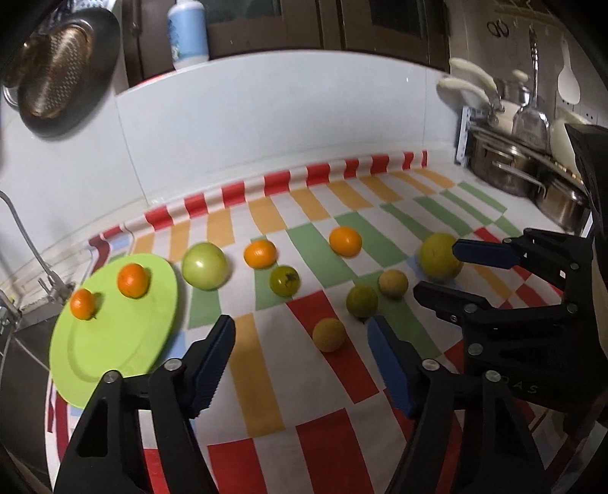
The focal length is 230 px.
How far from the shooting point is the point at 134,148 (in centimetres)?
26.8

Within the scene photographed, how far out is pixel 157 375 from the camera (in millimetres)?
63

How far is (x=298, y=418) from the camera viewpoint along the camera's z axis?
0.446 feet

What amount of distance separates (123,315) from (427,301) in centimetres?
29.9

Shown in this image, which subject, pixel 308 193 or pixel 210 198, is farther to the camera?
pixel 308 193

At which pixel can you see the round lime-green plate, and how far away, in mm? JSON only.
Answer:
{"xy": [113, 342], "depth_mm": 180}

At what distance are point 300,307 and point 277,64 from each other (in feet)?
1.161

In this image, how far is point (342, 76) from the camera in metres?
0.309

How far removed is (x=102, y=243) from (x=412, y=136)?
670mm

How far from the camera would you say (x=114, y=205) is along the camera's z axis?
0.997ft

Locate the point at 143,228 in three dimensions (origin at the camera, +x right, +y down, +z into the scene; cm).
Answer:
(-27.3, -5.2, 33.4)

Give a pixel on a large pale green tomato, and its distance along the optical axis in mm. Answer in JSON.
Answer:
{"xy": [205, 266], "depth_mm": 213}

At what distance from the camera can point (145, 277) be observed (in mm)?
223

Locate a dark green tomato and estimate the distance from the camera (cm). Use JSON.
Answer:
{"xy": [284, 280], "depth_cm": 20.8}

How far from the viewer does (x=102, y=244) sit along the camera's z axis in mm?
311

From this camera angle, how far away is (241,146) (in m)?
0.339

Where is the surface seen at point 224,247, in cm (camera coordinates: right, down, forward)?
(-9.9, -1.4, 29.1)

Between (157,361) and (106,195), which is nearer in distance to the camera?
(157,361)

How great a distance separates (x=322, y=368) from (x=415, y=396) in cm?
11.4
